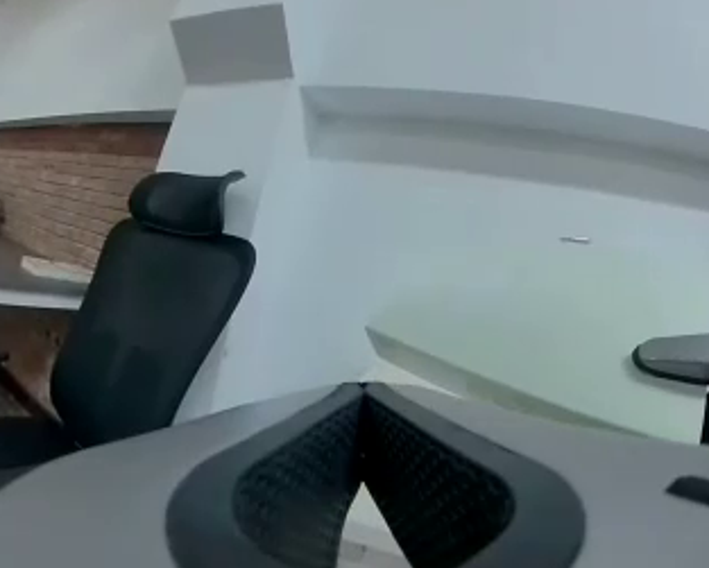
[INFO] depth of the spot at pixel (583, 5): 64 centimetres
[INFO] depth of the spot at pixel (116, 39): 113 centimetres
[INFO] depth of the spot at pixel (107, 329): 70 centimetres
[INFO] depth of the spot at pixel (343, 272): 93 centimetres
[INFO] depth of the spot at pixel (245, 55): 79 centimetres
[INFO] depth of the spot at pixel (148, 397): 63 centimetres
